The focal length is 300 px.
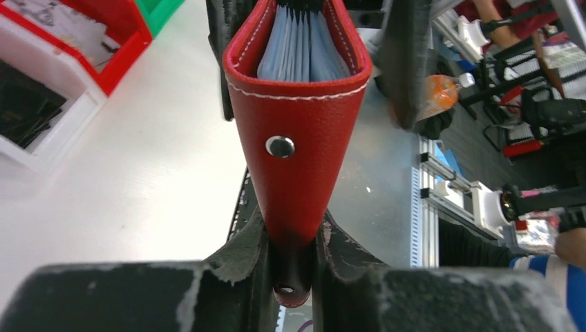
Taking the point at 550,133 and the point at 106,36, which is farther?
the point at 550,133

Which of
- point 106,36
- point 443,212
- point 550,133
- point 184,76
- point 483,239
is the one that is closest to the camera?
point 106,36

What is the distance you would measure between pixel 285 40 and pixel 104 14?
0.46 metres

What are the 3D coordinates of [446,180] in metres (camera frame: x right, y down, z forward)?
(0.456, 0.041, 0.915)

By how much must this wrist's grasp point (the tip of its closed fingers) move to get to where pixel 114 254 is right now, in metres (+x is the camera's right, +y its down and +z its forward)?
(-0.227, 0.091, 0.221)

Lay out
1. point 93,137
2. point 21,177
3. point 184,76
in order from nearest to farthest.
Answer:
1. point 21,177
2. point 93,137
3. point 184,76

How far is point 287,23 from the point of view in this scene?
0.272 feet

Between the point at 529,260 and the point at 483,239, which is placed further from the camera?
the point at 483,239

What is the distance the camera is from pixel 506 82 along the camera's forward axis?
336.0cm

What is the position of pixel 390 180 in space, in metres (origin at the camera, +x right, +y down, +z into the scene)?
(0.233, 0.033, 0.755)

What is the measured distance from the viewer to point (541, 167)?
3874mm

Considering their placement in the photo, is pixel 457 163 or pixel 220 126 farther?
pixel 457 163

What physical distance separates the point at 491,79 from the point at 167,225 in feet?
15.17

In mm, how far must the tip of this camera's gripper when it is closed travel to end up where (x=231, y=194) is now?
354

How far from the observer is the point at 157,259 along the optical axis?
398mm

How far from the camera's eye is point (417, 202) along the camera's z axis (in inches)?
31.55

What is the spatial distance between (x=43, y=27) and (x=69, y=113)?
132 millimetres

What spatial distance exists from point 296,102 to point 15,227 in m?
0.41

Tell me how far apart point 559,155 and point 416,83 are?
15.910 feet

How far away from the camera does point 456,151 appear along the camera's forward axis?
2967 millimetres

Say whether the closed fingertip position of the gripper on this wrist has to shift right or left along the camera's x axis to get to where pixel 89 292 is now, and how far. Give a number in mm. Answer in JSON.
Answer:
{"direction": "left", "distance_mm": 21}

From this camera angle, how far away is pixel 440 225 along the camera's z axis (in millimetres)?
937

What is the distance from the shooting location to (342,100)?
0.206ft

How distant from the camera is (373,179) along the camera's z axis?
0.71 metres

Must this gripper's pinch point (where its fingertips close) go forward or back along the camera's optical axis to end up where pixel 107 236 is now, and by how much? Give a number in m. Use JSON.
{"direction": "forward", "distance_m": 0.221}

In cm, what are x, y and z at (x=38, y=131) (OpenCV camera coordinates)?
(-30.6, -4.1, 34.8)

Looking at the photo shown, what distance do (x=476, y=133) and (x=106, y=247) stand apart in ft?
12.68
